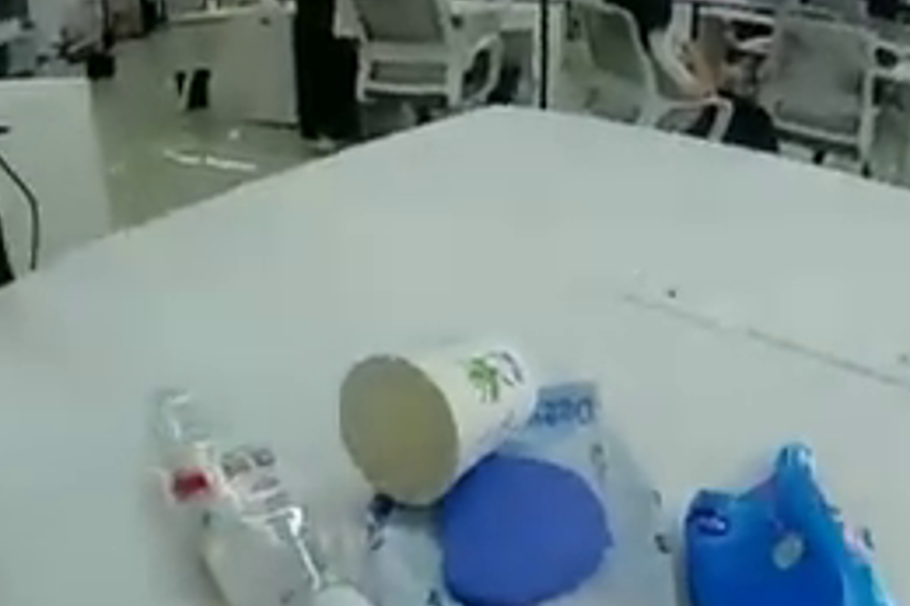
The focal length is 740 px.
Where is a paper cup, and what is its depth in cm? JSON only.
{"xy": [442, 418], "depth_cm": 31.3}
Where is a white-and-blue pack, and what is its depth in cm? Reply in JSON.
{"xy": [537, 565], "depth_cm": 29.2}
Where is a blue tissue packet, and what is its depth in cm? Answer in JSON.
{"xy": [789, 583], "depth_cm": 27.1}
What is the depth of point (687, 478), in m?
0.376
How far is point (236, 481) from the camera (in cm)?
30.0
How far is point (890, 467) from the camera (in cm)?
36.8
